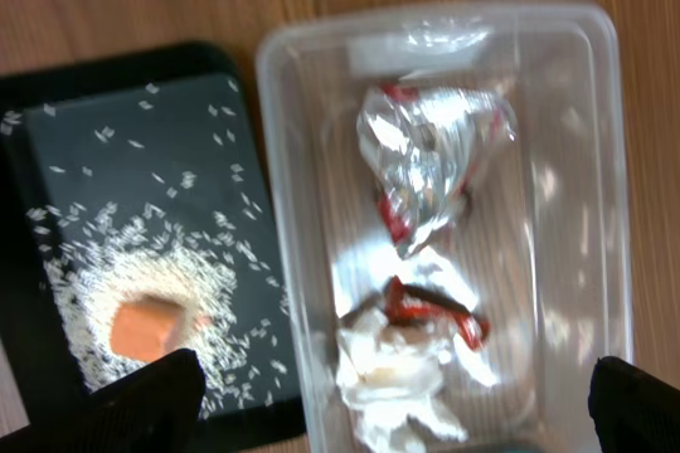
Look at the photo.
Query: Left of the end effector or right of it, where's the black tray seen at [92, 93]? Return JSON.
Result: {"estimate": "left"}
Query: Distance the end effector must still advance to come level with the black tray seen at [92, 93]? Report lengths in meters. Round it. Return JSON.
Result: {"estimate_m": 0.22}
